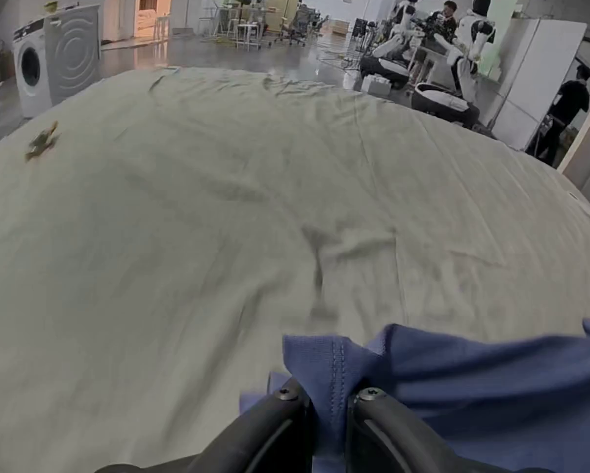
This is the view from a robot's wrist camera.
Relative to the camera, the surface at (232,243) sits at a depth of 293 mm.
Relative to the camera, the surface at (296,329) sits at a depth of 231 mm.
Relative to the camera, the surface at (482,249) sits at a depth of 355 mm.
Relative to the camera, the surface at (226,395) sits at a depth of 184 mm.
Relative to the camera, the surface at (349,98) sits at a depth of 801 mm.
Relative to the camera, the surface at (363,71) sits at a depth of 3331 mm.
In this image, the depth of the surface at (178,244) is roughly 282 mm.
